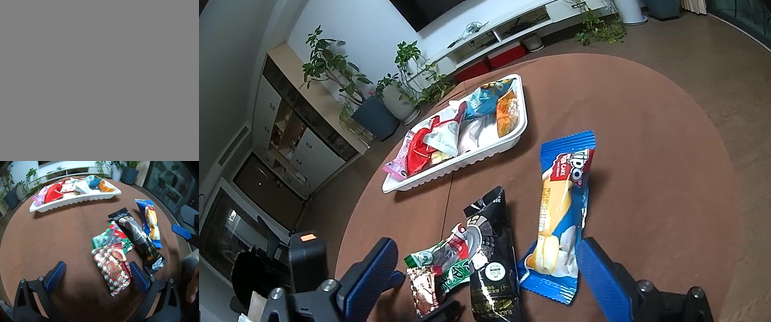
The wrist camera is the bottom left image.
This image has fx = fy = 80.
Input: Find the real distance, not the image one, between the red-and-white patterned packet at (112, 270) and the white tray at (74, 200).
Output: 18.0cm
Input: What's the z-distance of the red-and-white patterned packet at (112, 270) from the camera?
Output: 10.5cm
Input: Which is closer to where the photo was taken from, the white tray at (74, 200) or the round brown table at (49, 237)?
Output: the round brown table
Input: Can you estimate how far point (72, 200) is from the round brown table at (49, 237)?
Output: 10.8cm
